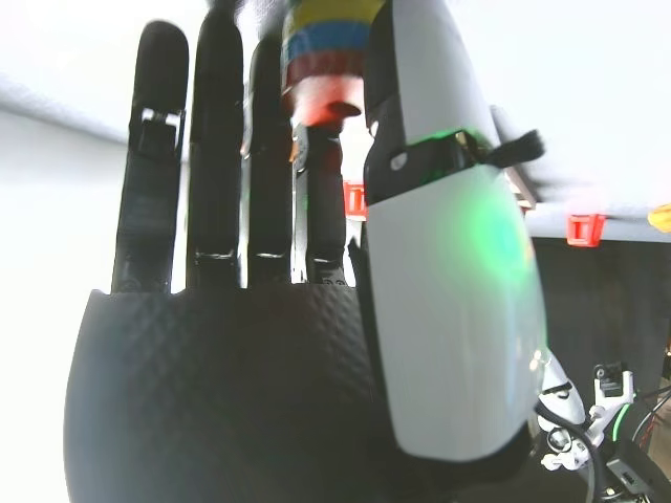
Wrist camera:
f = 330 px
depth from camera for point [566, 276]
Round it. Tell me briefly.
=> Point [566, 276] has a depth from the camera of 26 inches.
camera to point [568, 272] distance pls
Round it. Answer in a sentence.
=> The distance between the camera and point [568, 272] comes out to 26 inches.
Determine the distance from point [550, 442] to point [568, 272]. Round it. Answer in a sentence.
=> A string stretched from point [550, 442] to point [568, 272] would measure 16 inches.
